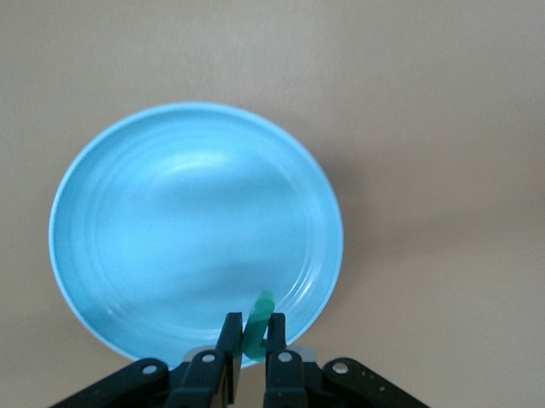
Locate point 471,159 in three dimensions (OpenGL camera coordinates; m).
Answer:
(0.153, 0.038, -0.256)

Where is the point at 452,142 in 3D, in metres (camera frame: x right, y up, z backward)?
(0.136, 0.050, -0.251)

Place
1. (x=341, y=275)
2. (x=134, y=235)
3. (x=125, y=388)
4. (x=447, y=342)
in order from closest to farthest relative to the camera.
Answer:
(x=125, y=388), (x=134, y=235), (x=341, y=275), (x=447, y=342)

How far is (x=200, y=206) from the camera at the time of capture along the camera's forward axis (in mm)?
237

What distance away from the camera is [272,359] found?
0.116m

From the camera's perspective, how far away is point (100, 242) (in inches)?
9.12

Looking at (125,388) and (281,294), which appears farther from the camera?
(281,294)

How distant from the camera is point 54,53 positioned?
0.209 meters

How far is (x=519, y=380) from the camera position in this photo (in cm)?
31.5

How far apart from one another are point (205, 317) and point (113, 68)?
7.45 inches

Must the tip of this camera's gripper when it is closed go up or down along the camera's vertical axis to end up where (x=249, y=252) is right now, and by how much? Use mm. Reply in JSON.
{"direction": "up", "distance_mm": 29}

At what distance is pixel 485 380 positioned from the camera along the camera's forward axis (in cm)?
31.1

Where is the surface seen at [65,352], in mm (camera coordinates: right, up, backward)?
(-166, -115, -260)

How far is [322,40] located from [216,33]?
71 mm

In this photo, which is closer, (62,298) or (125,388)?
(125,388)

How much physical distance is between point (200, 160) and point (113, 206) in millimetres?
69

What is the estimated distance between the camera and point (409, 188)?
10.11 inches

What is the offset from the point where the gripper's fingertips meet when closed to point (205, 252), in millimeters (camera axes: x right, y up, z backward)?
(-41, 29, -81)

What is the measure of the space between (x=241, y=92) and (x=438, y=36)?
0.474 ft

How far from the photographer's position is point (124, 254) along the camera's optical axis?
238mm

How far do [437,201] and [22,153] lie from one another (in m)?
0.305

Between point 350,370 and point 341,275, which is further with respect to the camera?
point 341,275

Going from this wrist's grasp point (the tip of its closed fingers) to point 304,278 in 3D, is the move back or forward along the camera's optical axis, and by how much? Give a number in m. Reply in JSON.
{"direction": "forward", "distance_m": 0.086}

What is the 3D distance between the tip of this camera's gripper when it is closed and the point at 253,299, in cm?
9.3

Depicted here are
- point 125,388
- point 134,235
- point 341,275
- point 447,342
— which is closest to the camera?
point 125,388

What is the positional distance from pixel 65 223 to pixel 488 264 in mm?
330

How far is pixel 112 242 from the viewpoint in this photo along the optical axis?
235mm
